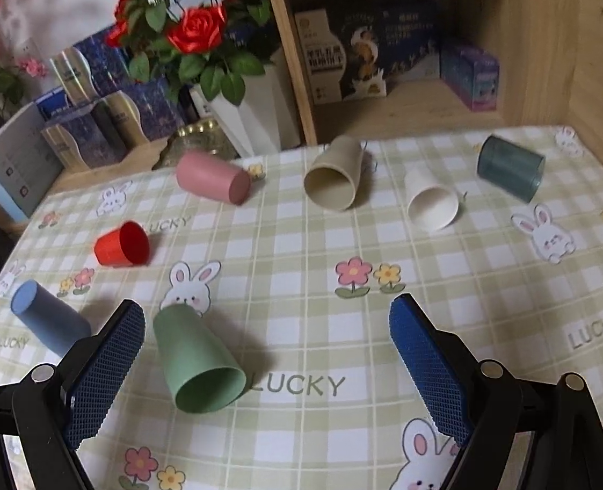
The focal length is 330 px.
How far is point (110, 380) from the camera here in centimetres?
8.3

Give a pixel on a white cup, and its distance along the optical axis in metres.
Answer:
(431, 199), 0.401 metres

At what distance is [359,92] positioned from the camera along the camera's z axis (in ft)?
2.25

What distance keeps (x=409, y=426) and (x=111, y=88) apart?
85.3cm

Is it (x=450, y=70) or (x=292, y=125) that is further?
(x=450, y=70)

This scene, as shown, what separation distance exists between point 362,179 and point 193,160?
0.26m

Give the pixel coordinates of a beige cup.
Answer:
[335,180]

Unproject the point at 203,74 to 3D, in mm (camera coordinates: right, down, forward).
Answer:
(-127, -225, 385)

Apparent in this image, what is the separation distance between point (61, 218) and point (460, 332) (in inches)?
29.27

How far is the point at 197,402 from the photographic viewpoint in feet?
0.94

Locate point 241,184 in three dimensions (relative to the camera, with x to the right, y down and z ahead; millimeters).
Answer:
(-87, -89, 477)

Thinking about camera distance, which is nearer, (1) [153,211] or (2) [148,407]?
(2) [148,407]

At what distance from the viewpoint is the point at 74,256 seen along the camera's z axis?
0.49 m

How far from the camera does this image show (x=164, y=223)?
49.8 cm

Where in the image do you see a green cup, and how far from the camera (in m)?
[198,362], 0.260 m

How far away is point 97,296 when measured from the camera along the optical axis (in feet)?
1.36

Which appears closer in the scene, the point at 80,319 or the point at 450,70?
the point at 80,319

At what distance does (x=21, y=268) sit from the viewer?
0.49 metres

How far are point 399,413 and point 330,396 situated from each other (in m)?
0.07

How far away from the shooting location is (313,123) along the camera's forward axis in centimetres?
52.5

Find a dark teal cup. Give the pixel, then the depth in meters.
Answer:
(511, 167), 0.377 meters
